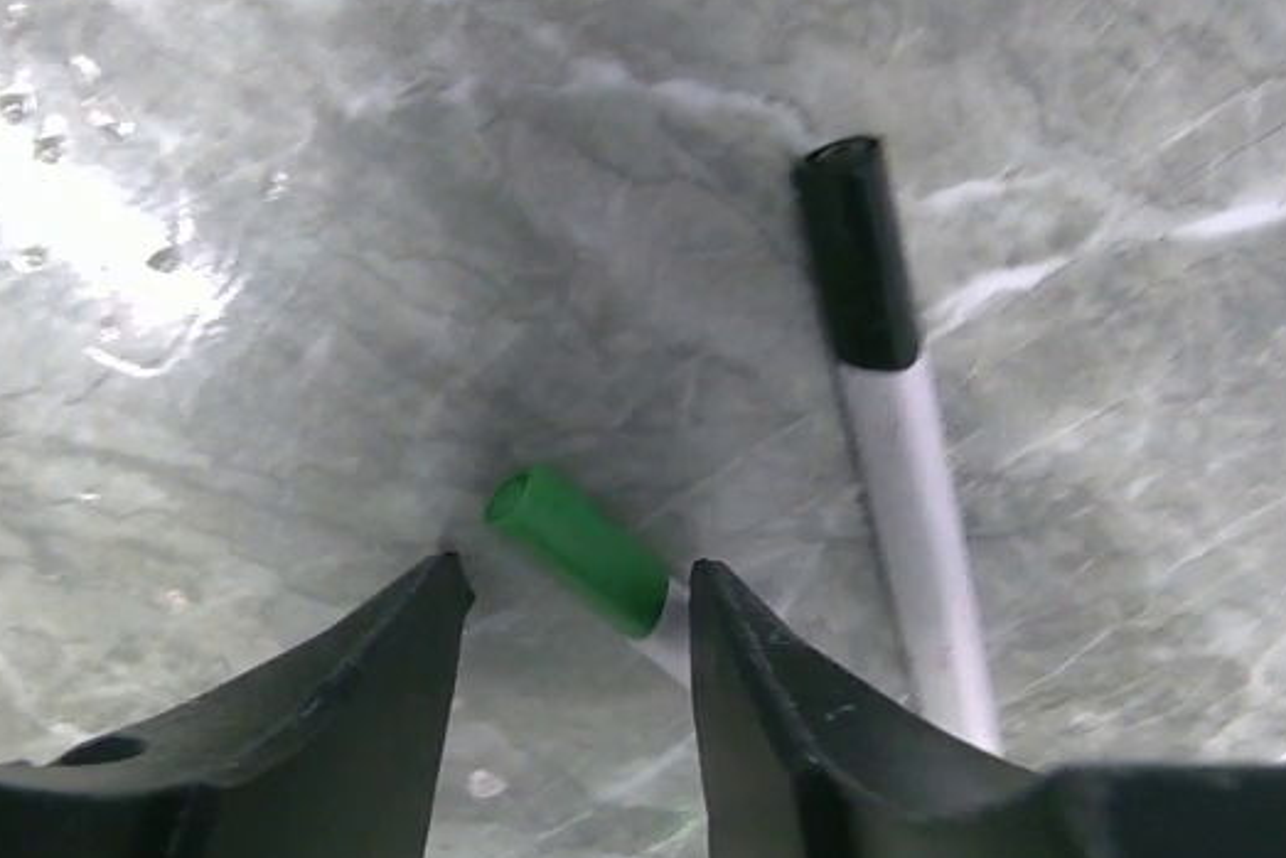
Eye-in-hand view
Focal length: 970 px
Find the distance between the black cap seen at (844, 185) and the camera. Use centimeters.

about 12.1 cm

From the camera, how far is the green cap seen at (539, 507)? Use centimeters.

about 14.0 cm

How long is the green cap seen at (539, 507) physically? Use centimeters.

about 3.1 cm

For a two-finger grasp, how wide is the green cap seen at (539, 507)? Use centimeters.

about 1.1 cm

